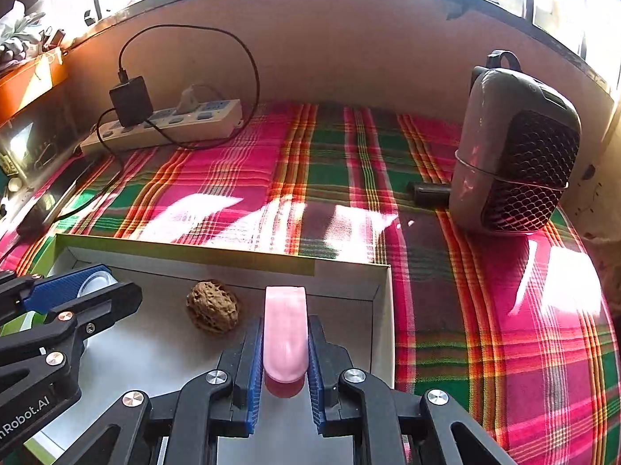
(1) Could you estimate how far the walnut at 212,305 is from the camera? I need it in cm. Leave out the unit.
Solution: 12.8
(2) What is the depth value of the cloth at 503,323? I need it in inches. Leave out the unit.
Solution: 5.2
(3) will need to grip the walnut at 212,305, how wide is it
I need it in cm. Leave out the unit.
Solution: 2.9
